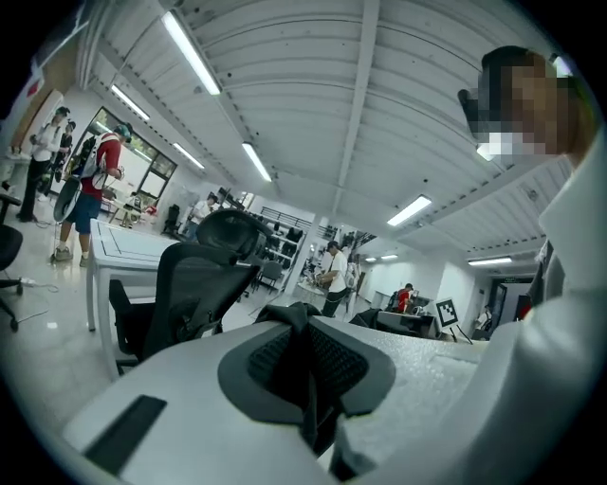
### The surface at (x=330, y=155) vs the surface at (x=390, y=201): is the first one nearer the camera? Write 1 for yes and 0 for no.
1

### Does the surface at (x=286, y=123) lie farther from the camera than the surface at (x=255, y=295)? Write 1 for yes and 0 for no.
0

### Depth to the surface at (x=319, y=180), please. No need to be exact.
3.0m

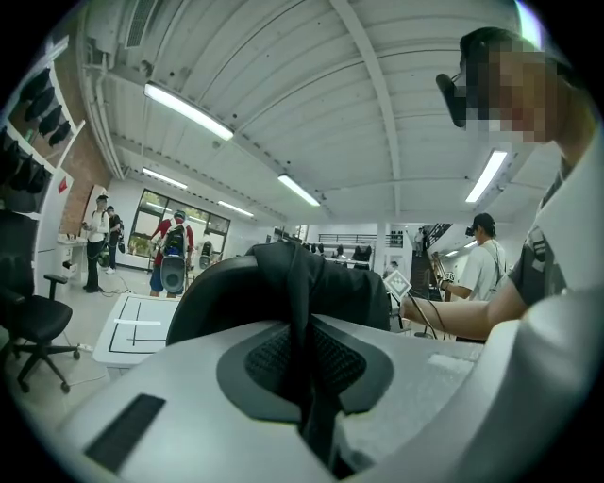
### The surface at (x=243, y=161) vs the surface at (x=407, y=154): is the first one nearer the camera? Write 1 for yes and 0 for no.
0

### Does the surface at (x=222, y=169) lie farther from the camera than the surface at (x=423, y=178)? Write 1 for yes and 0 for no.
1

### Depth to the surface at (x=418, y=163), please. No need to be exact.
1.7m

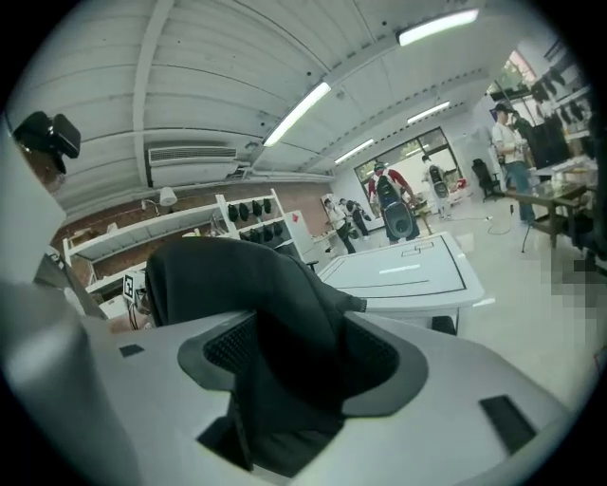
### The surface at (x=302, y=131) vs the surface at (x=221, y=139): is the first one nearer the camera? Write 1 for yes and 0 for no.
0

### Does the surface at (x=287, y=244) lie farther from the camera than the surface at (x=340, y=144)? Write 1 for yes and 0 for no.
0

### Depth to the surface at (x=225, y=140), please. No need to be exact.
1.8m

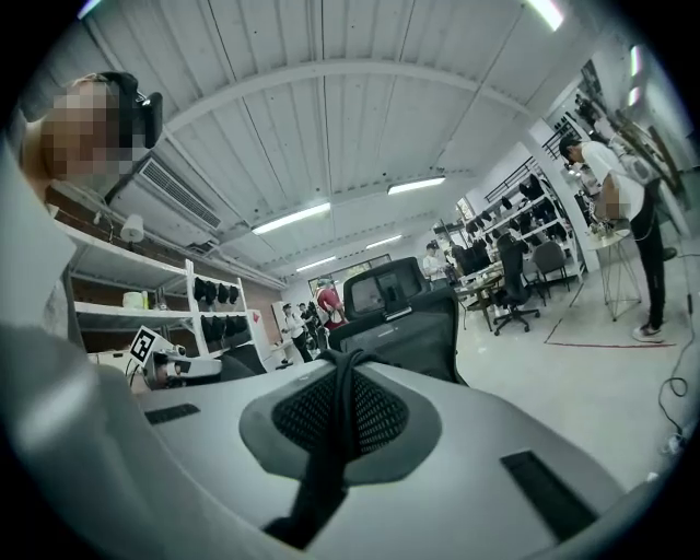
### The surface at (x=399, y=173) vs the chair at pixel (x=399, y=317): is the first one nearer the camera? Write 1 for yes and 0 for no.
0

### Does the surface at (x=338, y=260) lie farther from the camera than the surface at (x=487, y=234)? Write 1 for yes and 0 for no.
1

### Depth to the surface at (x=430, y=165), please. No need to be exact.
2.6m

